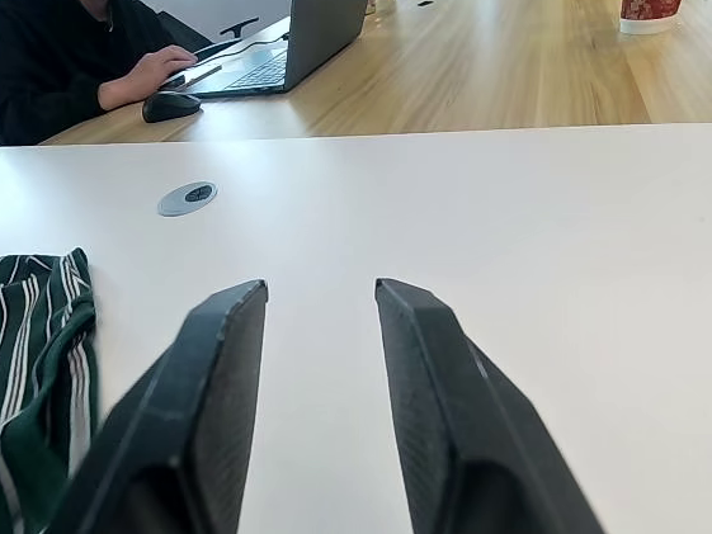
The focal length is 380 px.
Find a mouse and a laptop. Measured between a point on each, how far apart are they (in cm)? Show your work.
Mouse: at (166, 105), depth ~ 63.5 cm
Laptop: at (290, 56), depth ~ 55.2 cm
Gap across the image ~ 21.0 cm
Depth gap = 63.5 - 55.2 = 8.3 cm
Total distance = sqrt(gap across the image**2 + depth gap**2) = sqrt(21.0**2 + 8.3**2) = 22.6 cm
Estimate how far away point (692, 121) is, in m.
0.296
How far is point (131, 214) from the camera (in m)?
0.383
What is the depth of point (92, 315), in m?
0.260
